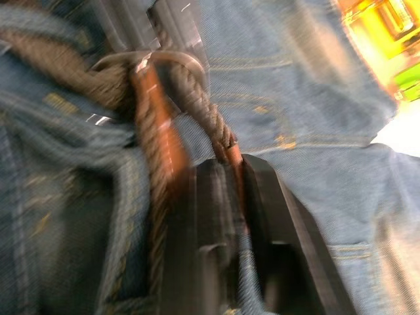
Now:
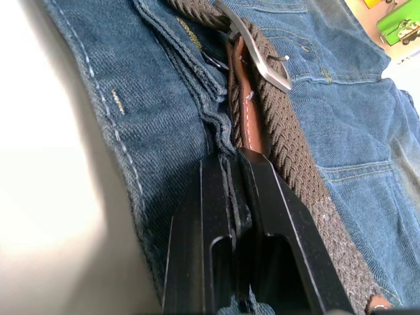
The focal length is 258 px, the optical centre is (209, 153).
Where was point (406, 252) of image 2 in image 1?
out of view
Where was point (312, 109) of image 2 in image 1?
hidden
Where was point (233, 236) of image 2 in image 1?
on the gripper
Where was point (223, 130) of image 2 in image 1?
moved
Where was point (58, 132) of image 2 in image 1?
out of view
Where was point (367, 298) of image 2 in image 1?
out of view
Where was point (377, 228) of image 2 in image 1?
out of view
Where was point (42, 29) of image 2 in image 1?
out of view
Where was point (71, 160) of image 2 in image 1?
out of view
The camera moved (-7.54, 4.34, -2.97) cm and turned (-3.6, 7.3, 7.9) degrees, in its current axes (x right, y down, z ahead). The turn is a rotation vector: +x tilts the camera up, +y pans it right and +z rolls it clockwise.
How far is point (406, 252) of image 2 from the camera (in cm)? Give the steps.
Same point in image 1: out of view, so can't triangulate
Estimated depth ~ 16.0 cm
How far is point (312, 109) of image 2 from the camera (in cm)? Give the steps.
Same point in image 1: hidden, so can't triangulate
Estimated depth ~ 15.9 cm
